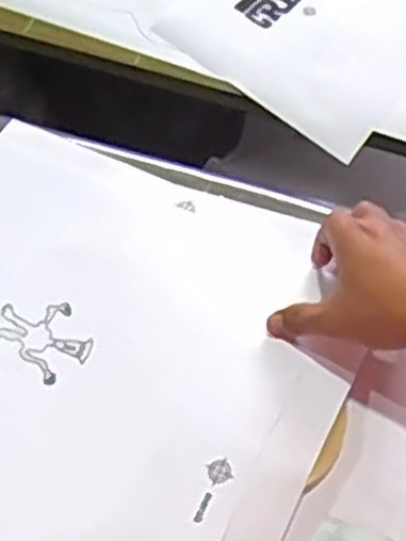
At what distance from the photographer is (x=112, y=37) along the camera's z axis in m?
0.685

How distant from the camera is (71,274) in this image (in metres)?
0.575

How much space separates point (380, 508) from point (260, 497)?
73 mm

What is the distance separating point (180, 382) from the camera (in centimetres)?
52.7

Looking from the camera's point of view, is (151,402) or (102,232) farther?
(102,232)

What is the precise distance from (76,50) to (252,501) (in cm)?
40.3

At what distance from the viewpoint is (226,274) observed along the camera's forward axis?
0.565 meters

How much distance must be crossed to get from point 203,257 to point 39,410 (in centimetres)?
14.9

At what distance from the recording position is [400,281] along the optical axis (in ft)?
1.534

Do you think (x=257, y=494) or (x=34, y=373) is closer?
(x=257, y=494)

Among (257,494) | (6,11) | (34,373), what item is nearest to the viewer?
(257,494)

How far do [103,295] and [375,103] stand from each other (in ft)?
0.867

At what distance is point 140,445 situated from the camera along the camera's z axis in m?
0.510

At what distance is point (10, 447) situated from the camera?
519mm

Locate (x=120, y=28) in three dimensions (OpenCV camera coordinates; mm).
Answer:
(-67, -200, 687)

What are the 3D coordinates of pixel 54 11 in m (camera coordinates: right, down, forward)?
(-0.124, -0.217, 0.700)

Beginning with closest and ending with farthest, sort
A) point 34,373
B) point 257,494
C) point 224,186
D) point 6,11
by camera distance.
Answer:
point 257,494
point 34,373
point 224,186
point 6,11

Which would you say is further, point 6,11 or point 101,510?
point 6,11

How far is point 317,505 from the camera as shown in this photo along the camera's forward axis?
0.492 metres

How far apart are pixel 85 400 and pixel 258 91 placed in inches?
11.02

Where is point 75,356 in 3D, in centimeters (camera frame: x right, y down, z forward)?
(-8.4, 5.6, 54.6)

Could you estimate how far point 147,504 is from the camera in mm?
492

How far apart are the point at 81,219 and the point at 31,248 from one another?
41 mm
